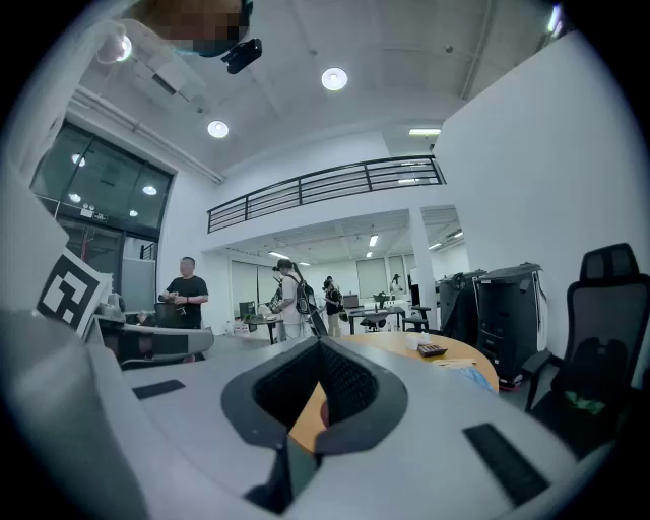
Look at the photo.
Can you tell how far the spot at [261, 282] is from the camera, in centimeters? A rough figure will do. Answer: 519 cm.
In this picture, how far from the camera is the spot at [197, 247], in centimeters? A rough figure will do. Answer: 328 cm.
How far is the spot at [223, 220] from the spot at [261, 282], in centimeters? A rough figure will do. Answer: 253 cm.
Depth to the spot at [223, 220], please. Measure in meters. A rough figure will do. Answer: 3.43 m.
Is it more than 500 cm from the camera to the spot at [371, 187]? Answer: No.
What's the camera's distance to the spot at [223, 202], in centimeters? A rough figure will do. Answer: 354 cm.
